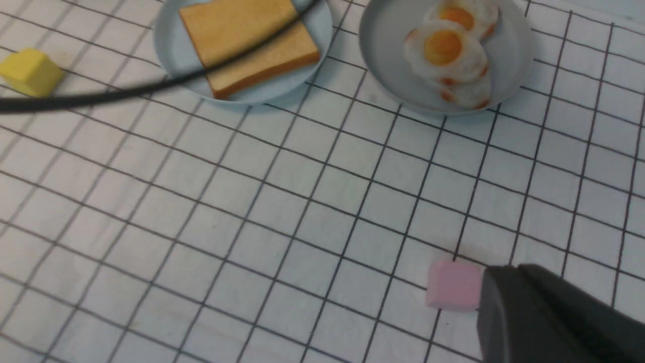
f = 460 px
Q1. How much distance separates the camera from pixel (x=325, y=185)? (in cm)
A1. Depth: 43.9 centimetres.

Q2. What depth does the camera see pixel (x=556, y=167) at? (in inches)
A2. Roughly 17.9 inches.

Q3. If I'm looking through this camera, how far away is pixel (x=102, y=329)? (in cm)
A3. Depth: 38.1 centimetres.

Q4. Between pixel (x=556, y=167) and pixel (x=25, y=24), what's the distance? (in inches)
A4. About 23.0 inches apart.

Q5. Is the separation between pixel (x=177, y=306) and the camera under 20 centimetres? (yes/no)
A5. No

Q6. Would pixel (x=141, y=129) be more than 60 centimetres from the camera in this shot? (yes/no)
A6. No

